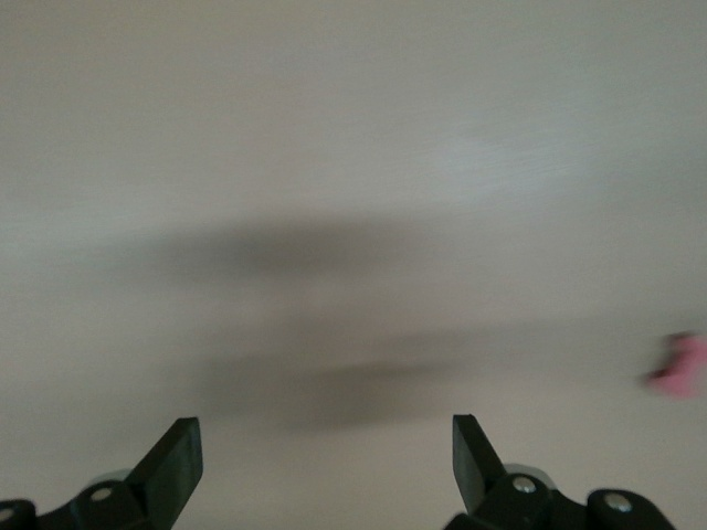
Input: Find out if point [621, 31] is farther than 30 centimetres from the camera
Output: No.
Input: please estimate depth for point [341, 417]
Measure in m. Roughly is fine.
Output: About 0.23 metres.
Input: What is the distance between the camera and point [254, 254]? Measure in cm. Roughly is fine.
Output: About 22 centimetres.
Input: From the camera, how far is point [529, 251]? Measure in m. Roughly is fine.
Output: About 0.21 metres.
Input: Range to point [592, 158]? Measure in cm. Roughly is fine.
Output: About 20 centimetres.
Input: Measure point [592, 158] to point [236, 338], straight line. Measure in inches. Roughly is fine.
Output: About 8 inches.
